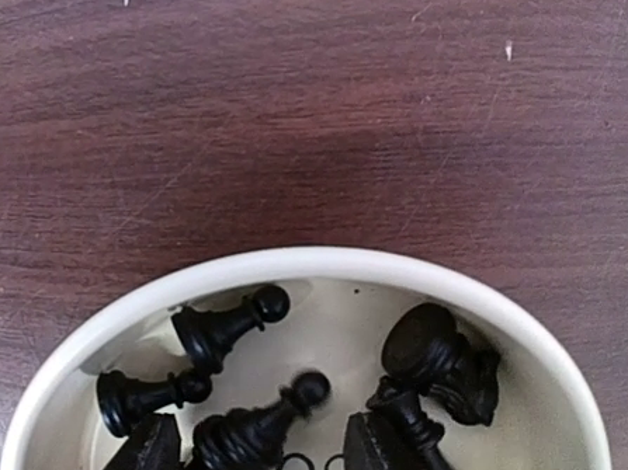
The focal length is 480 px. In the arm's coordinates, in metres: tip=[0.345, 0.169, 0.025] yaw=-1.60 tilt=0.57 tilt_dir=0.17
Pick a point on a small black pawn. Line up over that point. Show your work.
Small black pawn: pixel (208, 334)
Spot straight below the gripper: (261, 438)
Gap right in the image ≈ -0.010 m
Gap up in the image ≈ 0.025 m
Image right, in the arm's axes = (cos(yaw), sin(yaw)) = (cos(-1.60), sin(-1.60)) = (-0.029, -1.000)
Image up, in the arm's axes = (-sin(yaw), cos(yaw)) = (1.000, -0.029)
Move = gap right × image right + gap up × image up = -0.010 × (-0.029, -1.000) + 0.025 × (1.000, -0.029) = (0.025, 0.009) m
New position = tip + move = (0.345, 0.169) + (0.025, 0.009) = (0.370, 0.178) m
Distance to move = √(0.025² + 0.009²) = 0.027 m
Lined up before the move (within 0.02 m)? 0.027 ≥ 0.02, so no
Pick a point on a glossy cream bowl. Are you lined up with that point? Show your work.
Glossy cream bowl: pixel (543, 458)
Spot straight below the gripper: (261, 438)
Gap right in the image ≈ 0.063 m
Gap up in the image ≈ -0.009 m
Image right, in the arm's axes = (cos(yaw), sin(yaw)) = (cos(-1.60), sin(-1.60)) = (-0.029, -1.000)
Image up, in the arm's axes = (-sin(yaw), cos(yaw)) = (1.000, -0.029)
Move = gap right × image right + gap up × image up = 0.063 × (-0.029, -1.000) + (-0.009) × (1.000, -0.029) = (-0.011, -0.063) m
New position = tip + move = (0.345, 0.169) + (-0.011, -0.063) = (0.334, 0.106) m
Distance to move = √((-0.011)² + (-0.063)²) = 0.064 m
Lined up (within 0.02 m)? 0.064 ≥ 0.02, so no
